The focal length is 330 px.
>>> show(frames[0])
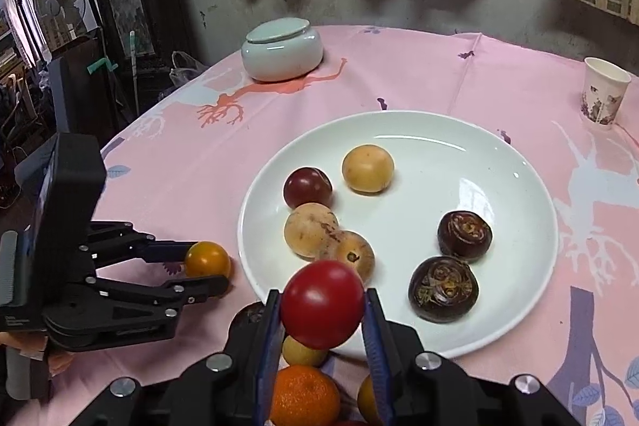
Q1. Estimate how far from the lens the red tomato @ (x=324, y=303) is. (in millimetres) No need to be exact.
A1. About 104 mm

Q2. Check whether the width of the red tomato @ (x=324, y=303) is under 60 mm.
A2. Yes

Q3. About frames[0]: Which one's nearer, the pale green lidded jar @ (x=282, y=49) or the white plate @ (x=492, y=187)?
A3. The white plate

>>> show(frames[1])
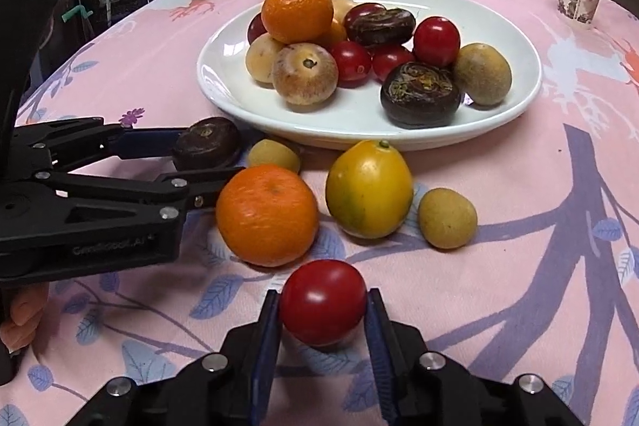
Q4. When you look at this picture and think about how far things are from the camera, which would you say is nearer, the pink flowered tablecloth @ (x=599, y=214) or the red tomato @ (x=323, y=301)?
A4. The red tomato

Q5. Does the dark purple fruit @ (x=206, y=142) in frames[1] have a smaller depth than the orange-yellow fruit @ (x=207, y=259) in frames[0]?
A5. Yes

